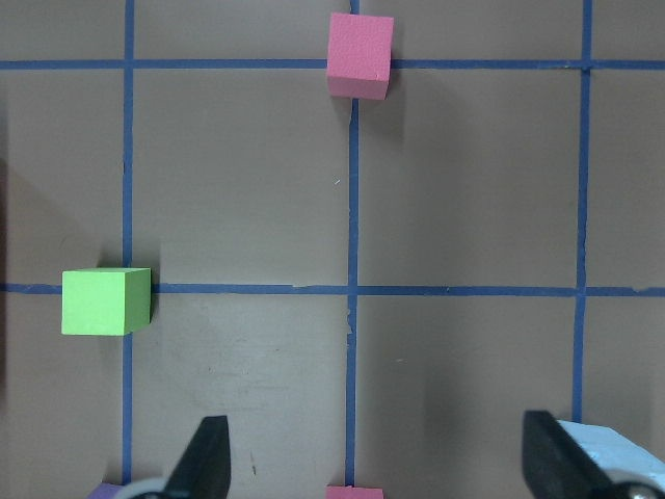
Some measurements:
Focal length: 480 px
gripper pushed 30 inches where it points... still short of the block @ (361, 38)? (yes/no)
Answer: No
